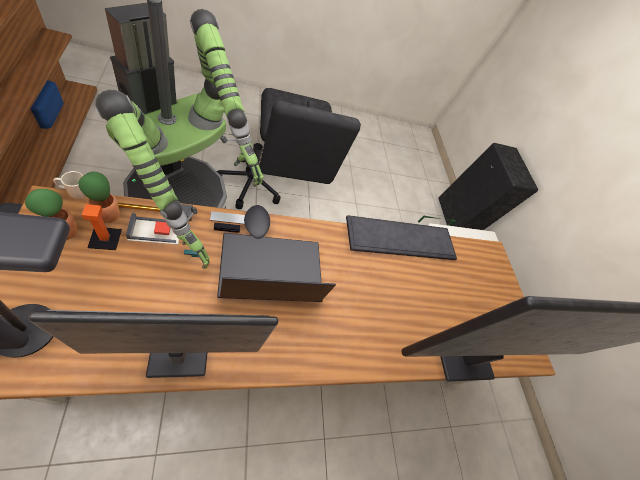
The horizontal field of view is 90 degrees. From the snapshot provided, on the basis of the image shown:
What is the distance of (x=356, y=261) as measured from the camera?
5.440 ft

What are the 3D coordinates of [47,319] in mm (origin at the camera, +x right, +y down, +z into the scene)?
(-594, 173, 692)

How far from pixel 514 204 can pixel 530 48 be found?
134.1 centimetres

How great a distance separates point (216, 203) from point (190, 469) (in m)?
1.511

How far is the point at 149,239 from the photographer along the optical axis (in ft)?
4.467

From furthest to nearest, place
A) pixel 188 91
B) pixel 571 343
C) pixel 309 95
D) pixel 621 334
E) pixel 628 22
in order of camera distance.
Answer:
pixel 309 95
pixel 188 91
pixel 628 22
pixel 571 343
pixel 621 334

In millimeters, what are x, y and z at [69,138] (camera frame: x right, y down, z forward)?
(-1808, -733, 2293)

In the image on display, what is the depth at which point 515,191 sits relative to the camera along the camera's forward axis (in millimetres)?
2491

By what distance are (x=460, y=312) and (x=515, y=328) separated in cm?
81.8

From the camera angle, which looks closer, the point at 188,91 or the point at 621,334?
the point at 621,334

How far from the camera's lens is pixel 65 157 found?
222.3cm

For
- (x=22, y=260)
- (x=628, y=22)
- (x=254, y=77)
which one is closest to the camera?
(x=22, y=260)

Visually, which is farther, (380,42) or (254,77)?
(254,77)

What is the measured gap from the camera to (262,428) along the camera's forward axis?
180.4cm

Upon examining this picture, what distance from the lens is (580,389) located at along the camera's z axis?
6.858 ft

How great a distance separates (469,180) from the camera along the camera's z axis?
2883 mm

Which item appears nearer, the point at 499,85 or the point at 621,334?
the point at 621,334

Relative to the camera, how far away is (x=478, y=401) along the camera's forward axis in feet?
7.537

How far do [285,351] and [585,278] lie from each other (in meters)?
2.092

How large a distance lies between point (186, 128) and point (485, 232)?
2.154 meters

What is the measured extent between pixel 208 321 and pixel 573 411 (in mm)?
2552

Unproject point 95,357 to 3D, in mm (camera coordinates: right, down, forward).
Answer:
(-785, 411, 1111)

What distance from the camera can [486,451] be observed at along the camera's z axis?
2134 mm
